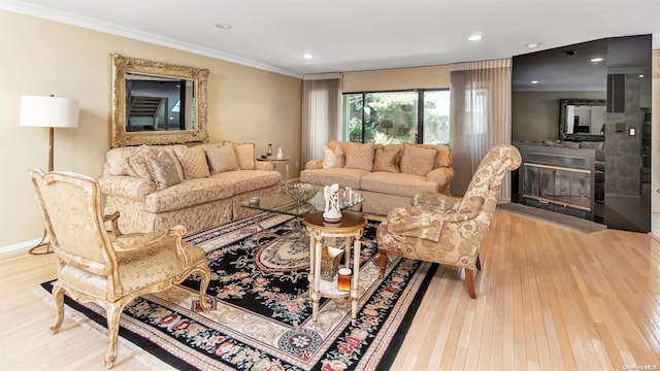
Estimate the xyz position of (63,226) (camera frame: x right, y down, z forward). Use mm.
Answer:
(-1445, 221, 1921)

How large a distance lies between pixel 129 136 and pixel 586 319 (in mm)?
4925

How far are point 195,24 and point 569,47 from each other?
493 centimetres

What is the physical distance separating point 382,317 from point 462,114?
16.5ft

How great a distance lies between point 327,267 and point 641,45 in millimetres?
4839

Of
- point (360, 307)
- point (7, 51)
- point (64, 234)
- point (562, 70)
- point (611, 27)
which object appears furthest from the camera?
point (562, 70)

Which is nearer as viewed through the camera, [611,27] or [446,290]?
[446,290]

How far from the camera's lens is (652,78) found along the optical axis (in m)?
4.60

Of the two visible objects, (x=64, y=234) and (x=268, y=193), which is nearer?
(x=64, y=234)

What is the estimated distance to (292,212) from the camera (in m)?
3.29

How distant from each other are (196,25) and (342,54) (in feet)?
7.64

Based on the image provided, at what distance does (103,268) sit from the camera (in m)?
1.82

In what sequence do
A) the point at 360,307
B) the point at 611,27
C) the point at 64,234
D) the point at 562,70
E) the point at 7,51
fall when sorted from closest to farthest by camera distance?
the point at 64,234, the point at 360,307, the point at 7,51, the point at 611,27, the point at 562,70

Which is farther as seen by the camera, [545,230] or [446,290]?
[545,230]

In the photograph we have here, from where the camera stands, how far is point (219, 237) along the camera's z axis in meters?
3.91

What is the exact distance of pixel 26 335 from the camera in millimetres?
2086

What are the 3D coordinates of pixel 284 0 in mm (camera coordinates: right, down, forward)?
(-421, -1700, 3254)

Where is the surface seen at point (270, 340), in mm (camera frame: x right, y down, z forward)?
(-344, 899, 2053)

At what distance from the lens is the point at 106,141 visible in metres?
4.25

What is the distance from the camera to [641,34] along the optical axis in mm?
4281

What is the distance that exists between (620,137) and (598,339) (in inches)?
138

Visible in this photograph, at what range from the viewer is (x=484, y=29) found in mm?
4176

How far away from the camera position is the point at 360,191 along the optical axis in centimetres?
528
